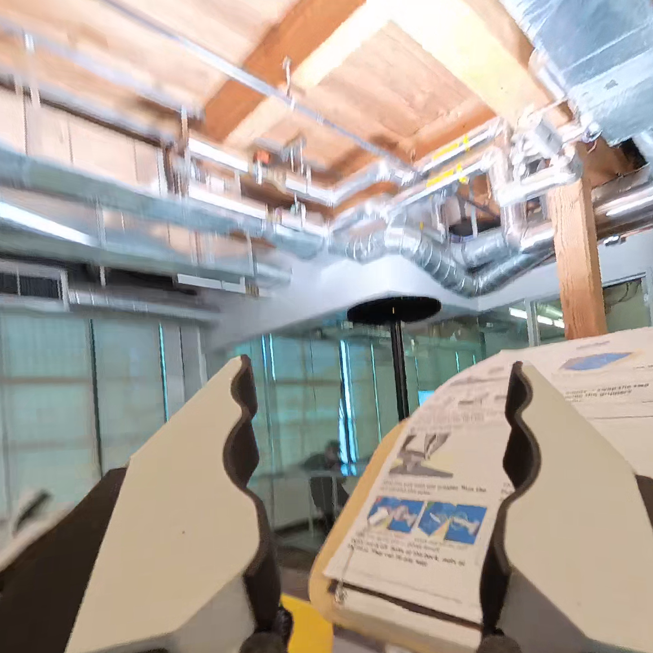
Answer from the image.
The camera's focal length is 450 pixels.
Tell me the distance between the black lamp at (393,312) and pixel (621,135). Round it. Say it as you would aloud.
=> one hundred thirty-one centimetres
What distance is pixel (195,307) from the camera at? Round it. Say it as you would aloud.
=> five hundred twenty-six centimetres
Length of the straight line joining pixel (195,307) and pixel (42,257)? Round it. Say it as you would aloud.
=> one hundred thirty-seven centimetres
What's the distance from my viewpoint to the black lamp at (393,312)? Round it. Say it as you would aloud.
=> one hundred ninety-five centimetres
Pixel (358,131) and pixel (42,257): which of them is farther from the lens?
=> pixel (42,257)
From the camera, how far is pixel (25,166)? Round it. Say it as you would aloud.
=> two hundred sixty-one centimetres
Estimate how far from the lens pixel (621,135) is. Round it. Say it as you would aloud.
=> two hundred eight centimetres
